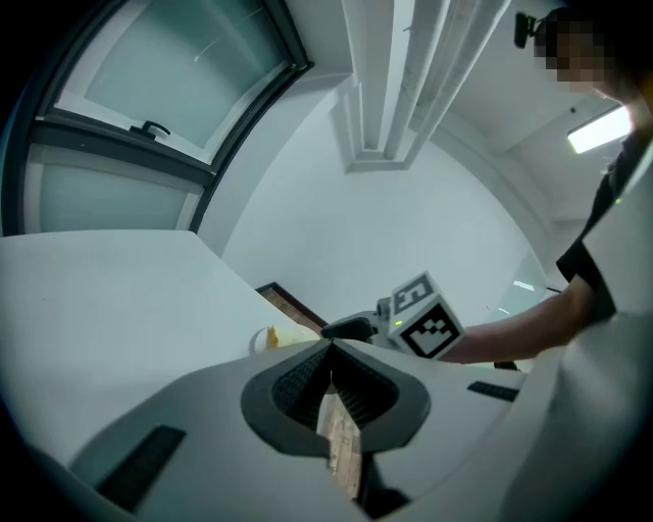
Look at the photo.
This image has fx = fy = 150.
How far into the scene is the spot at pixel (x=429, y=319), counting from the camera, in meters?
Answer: 0.123 meters
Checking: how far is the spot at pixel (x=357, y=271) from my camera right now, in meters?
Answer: 1.601 meters
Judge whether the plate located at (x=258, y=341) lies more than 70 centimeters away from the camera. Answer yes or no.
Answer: No
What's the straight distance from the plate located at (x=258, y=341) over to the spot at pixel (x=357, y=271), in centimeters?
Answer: 139.9 centimeters
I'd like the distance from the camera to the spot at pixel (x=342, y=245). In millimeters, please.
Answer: 1601 millimeters
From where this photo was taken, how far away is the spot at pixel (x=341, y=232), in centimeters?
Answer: 158.8 centimeters
